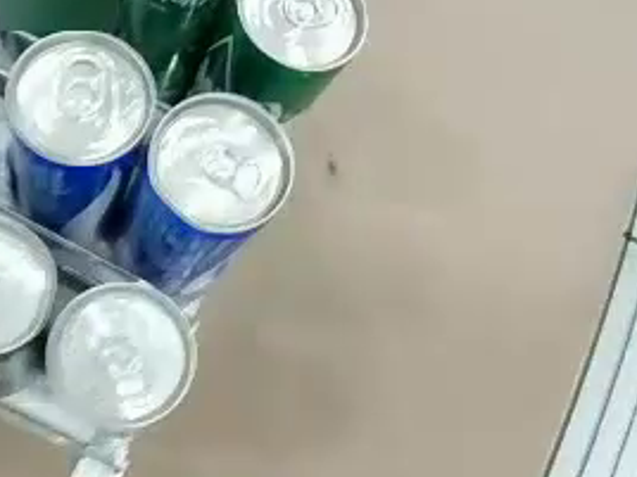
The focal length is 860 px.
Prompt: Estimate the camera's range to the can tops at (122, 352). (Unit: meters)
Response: About 0.290m

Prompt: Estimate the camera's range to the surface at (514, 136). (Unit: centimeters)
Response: About 51.7cm

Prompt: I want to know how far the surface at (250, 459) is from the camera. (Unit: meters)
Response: About 0.422m

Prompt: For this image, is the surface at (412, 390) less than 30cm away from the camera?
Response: No

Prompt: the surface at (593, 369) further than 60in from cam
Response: No

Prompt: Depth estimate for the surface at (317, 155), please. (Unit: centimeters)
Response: About 47.0cm

